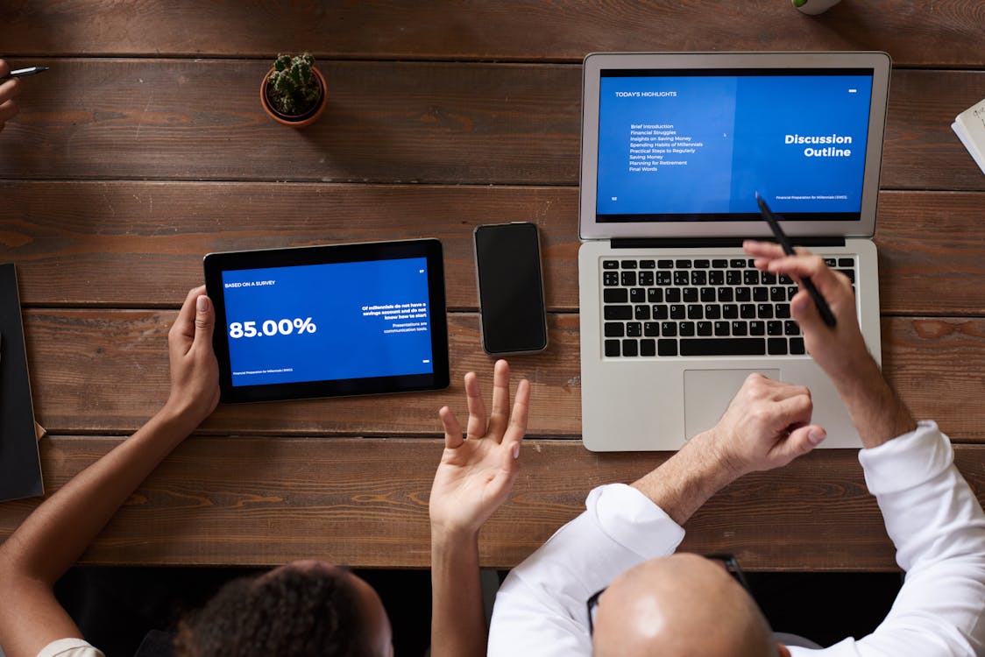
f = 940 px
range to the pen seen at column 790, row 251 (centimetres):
87
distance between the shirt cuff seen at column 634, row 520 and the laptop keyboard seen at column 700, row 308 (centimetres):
23
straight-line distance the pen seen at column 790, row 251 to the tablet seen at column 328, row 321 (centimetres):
47
